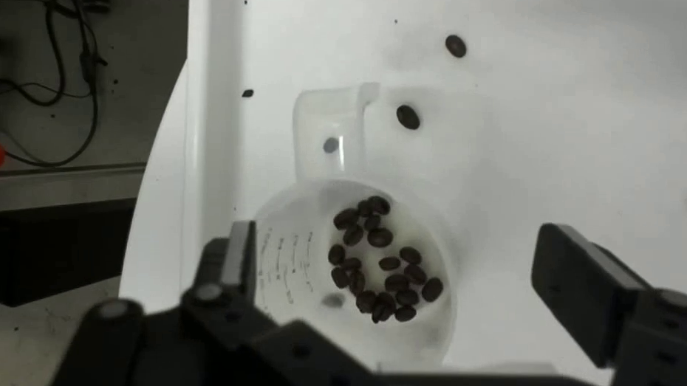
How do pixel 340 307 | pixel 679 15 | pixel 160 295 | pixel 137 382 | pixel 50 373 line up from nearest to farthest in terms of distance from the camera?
pixel 137 382
pixel 679 15
pixel 340 307
pixel 160 295
pixel 50 373

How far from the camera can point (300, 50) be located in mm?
279

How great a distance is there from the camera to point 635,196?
0.241m

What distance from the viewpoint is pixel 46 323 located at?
1.290 m

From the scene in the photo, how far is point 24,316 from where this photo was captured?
4.301 feet

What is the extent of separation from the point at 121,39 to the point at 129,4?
78 millimetres

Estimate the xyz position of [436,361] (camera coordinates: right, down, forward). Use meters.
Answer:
(0.044, 0.081, 0.269)

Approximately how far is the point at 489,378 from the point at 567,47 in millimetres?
189

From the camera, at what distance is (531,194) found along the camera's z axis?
253mm

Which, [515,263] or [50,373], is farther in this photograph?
[50,373]

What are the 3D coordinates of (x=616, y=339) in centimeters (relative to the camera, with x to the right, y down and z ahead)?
(6.4, 3.5, 13.5)

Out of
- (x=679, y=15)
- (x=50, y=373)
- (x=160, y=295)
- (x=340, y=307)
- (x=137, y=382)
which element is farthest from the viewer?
(x=50, y=373)

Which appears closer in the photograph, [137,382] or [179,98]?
[137,382]

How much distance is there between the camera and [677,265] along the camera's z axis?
0.239m

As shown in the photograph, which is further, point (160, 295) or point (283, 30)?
point (160, 295)

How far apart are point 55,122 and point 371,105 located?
3.911 feet

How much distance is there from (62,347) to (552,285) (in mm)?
1389

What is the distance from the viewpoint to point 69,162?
1227mm

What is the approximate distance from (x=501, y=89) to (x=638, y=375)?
0.180 metres

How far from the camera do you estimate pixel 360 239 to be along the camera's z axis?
271mm

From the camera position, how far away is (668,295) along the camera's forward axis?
127 mm

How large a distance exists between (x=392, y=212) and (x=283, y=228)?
2.28 inches

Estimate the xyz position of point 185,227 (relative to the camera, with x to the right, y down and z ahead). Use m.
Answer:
(-0.084, 0.019, 0.283)
